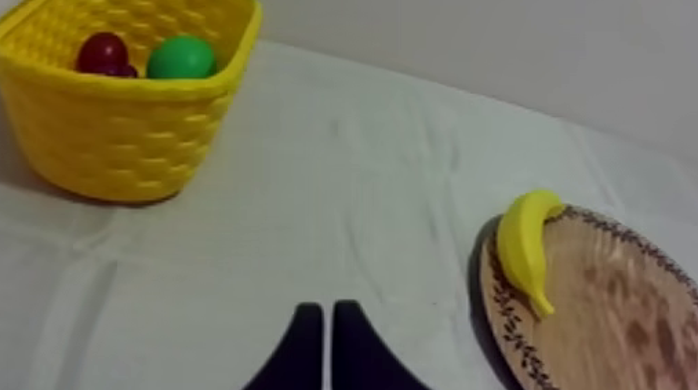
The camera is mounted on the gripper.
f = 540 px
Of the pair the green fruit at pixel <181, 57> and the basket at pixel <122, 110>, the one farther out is the green fruit.
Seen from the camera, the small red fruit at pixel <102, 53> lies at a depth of 392 millimetres.
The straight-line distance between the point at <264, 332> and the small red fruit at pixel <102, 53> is 262 millimetres.
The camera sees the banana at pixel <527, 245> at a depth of 393 millimetres.
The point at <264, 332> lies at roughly 309 millimetres from the camera.
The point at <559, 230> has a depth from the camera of 465 millimetres.
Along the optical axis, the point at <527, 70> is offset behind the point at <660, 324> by 246 millimetres.
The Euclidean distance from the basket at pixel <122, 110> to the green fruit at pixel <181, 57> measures 113 millimetres.
